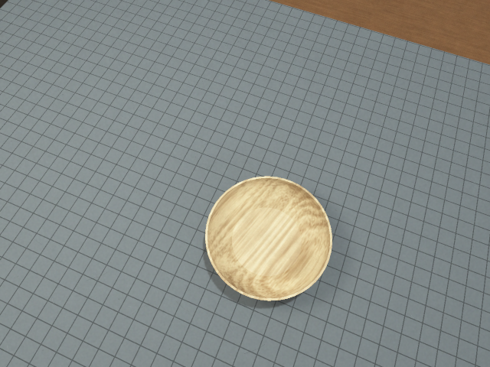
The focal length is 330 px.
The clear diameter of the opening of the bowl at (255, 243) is 0.124m.
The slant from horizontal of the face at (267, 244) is 0°.
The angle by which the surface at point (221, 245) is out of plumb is 53°.
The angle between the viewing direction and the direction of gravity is 24°.
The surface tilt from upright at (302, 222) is 58°.
